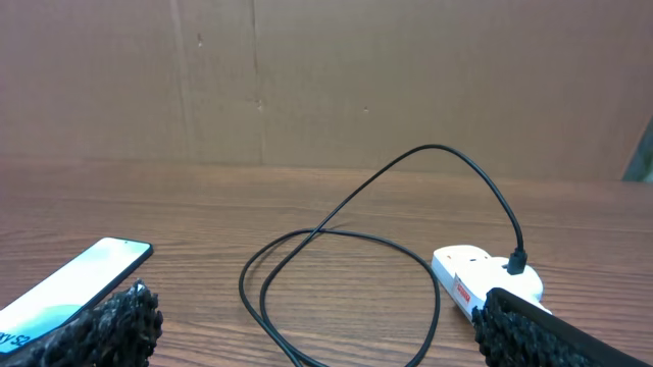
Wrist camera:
### What depth does the camera see point (501, 238) at (m)? Tell me briefly.
I'd say 0.436 meters.

### How far does the socket at (474, 275) lie from the point of view of this shot (m)? Tell me briefly.
Approximately 0.297 meters.

### I need to know which of point (315, 336) and the brown cardboard wall at (327, 82) is farther from the camera. Tell me briefly.
The brown cardboard wall at (327, 82) is more distant.

### Estimate the distance that separates the brown cardboard wall at (327, 82) and the socket at (474, 275). Give it in m. Tell me briefly.
approx 0.403 meters

### Tell me the distance from the camera to point (119, 166). Give it in m. Tell me briefly.
I'd say 0.646 meters.

